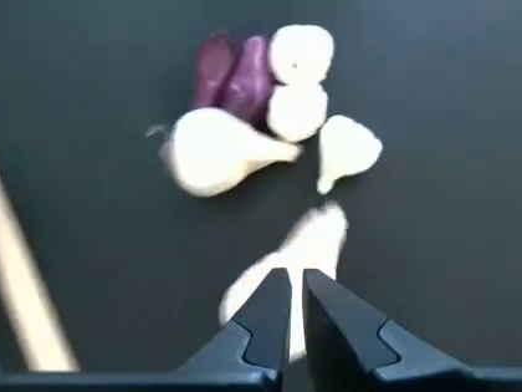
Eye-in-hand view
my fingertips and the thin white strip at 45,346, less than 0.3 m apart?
Yes

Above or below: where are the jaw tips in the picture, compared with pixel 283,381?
Above

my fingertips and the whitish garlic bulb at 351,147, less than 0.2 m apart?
Yes

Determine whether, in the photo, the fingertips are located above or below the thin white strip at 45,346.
Above

